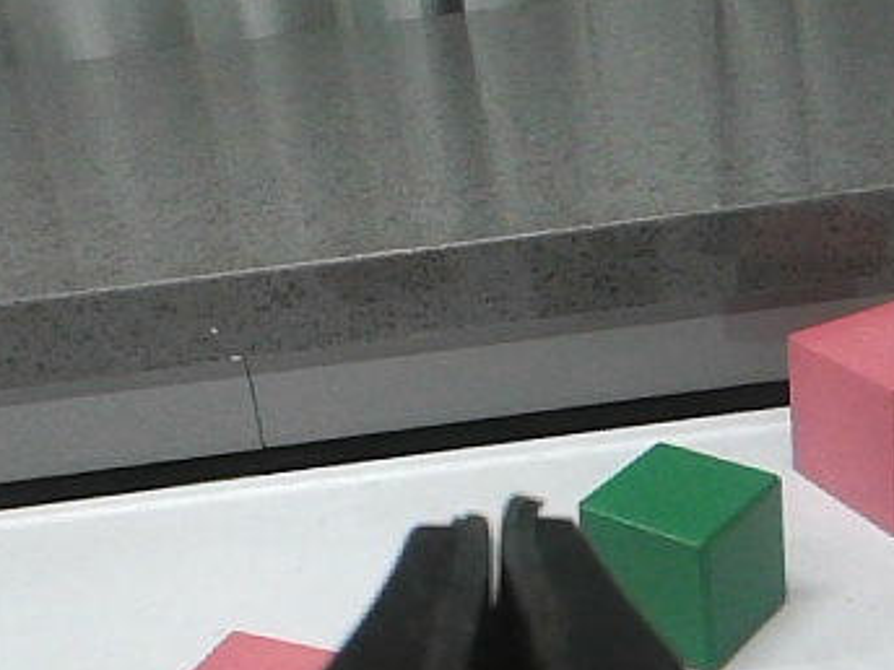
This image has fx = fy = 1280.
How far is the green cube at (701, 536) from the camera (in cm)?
41.0
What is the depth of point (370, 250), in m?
0.532
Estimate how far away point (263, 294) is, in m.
0.532
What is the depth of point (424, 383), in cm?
55.3
